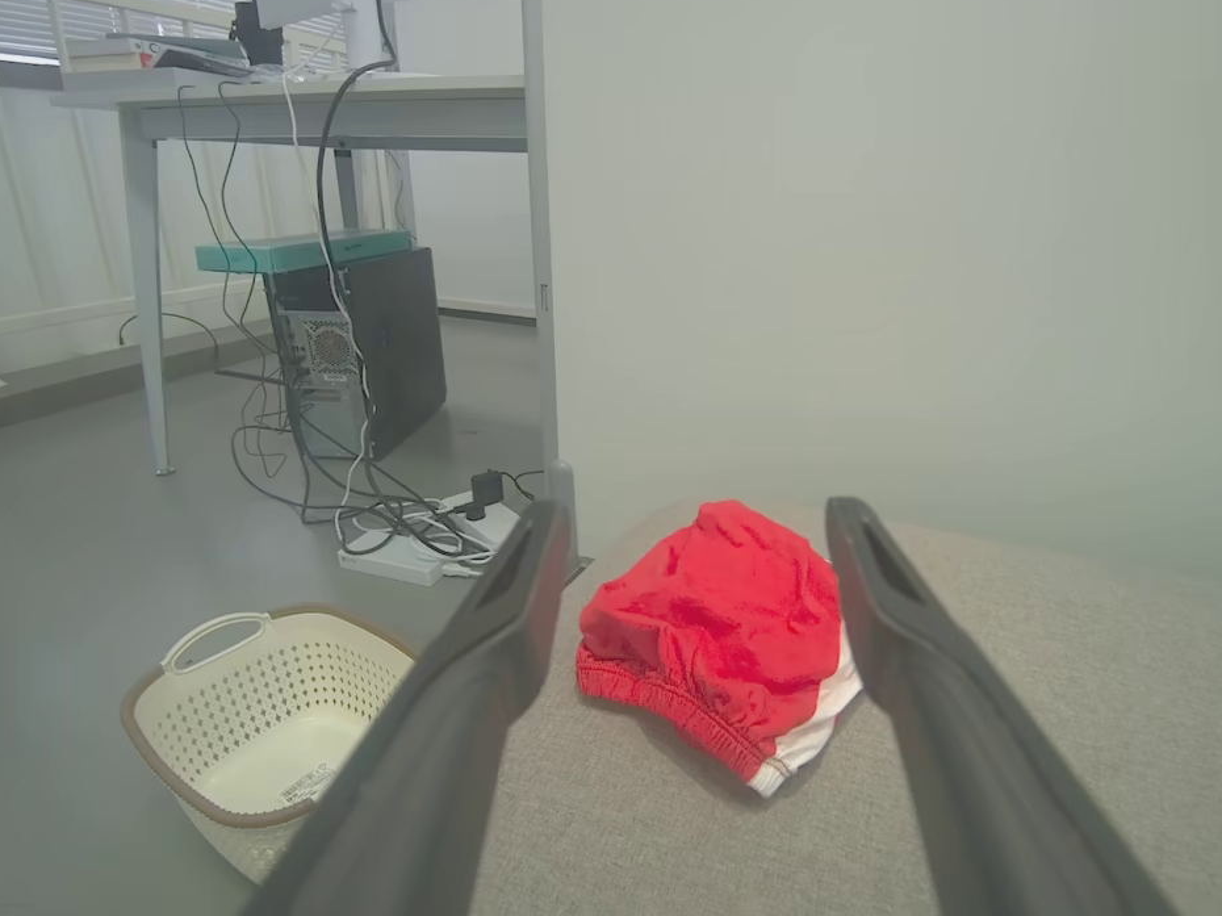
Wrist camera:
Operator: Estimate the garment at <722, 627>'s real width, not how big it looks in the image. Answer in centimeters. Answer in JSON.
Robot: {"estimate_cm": 15.2}
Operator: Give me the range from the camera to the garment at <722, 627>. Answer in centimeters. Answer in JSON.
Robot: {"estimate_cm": 35.9}
